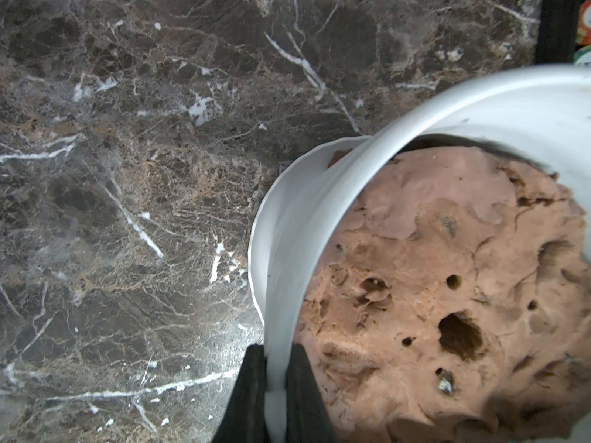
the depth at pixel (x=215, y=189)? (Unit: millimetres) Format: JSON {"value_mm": 241}
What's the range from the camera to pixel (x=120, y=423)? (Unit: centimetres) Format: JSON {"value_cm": 24.3}
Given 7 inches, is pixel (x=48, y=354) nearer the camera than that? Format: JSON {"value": false}
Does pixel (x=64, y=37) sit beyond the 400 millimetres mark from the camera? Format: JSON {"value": false}
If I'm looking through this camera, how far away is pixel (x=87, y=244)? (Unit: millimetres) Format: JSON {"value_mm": 229}
